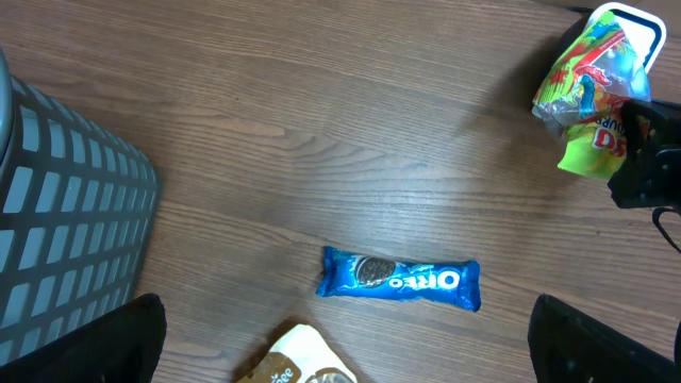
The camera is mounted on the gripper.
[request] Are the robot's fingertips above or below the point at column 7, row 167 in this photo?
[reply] Below
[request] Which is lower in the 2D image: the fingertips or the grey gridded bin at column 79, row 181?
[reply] The fingertips
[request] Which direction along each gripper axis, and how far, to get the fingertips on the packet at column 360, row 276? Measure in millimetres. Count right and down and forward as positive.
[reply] (20, 188, 242)
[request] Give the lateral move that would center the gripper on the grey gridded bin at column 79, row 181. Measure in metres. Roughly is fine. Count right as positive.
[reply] -0.18
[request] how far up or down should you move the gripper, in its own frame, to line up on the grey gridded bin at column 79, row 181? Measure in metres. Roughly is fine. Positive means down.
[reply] 0.03
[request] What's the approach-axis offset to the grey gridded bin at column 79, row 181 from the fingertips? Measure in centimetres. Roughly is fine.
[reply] 15
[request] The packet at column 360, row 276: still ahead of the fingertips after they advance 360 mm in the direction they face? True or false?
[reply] False
